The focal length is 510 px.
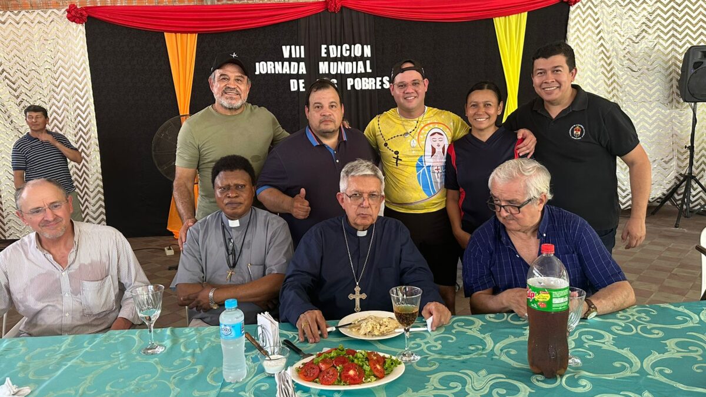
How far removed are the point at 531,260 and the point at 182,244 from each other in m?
1.73

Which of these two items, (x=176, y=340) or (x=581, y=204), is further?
(x=581, y=204)

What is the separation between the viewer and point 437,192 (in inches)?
124

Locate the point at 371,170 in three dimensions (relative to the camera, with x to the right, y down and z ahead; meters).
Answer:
(0.09, -0.13, 2.32)

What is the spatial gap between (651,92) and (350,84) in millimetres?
4403

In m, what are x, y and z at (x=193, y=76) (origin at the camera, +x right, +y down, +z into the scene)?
(-2.16, -1.65, 6.87)

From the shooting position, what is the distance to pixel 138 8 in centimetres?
652

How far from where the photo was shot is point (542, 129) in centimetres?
301

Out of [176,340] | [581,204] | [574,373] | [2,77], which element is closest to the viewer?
[574,373]

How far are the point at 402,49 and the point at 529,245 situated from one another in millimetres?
5440

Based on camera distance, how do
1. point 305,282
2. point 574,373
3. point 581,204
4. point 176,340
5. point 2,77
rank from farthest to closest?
point 2,77 → point 581,204 → point 305,282 → point 176,340 → point 574,373

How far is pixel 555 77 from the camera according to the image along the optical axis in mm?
2865

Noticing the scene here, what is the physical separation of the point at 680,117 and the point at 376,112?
4.47 meters

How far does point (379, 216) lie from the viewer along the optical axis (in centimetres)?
250

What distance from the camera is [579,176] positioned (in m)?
2.92

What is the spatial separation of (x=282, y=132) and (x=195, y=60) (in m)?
3.98

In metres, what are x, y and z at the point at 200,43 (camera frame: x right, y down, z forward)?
(-2.05, -2.08, 6.78)

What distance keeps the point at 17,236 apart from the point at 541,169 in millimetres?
7439

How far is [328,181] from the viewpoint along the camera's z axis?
2.95 metres

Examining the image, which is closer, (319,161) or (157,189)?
(319,161)

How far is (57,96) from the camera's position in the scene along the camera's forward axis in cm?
679

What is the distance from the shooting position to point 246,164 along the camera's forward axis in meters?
2.66
